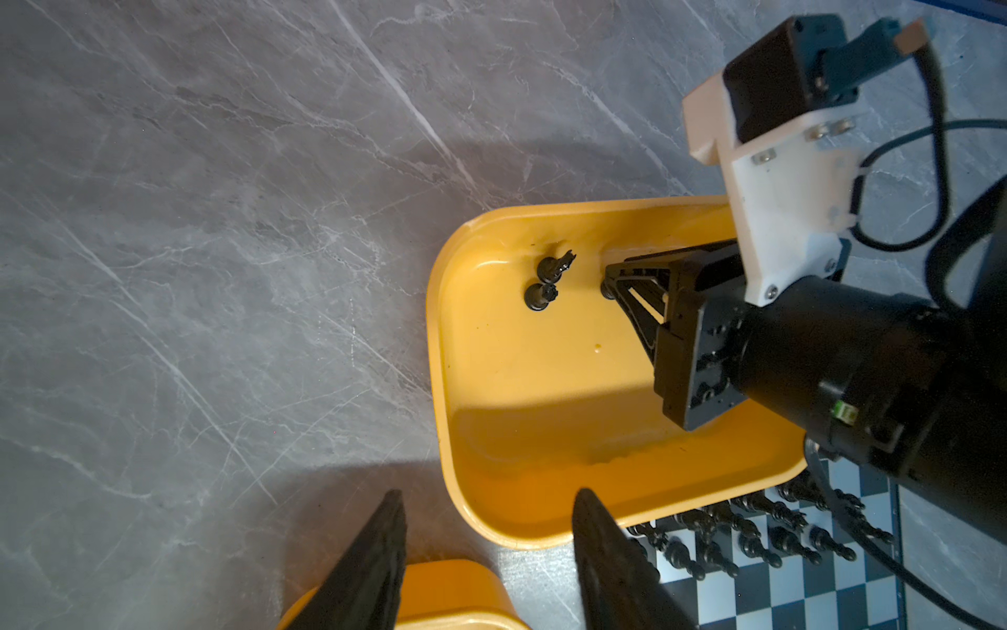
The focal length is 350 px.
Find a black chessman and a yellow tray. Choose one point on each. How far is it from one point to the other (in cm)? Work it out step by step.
Black chessman: pixel (784, 539), depth ≈ 26.4 cm
Yellow tray: pixel (547, 403), depth ≈ 24.7 cm
Gap in the image plane ≈ 20.7 cm
Depth gap = 26.4 − 24.7 = 1.7 cm
Distance = √(gap in the image plane² + depth gap²) = √(20.7² + 1.7²) = 20.8 cm
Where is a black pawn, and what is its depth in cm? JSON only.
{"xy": [753, 549], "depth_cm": 25.3}
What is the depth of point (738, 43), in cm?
30.3
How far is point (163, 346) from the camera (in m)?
0.20
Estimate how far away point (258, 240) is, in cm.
21.8
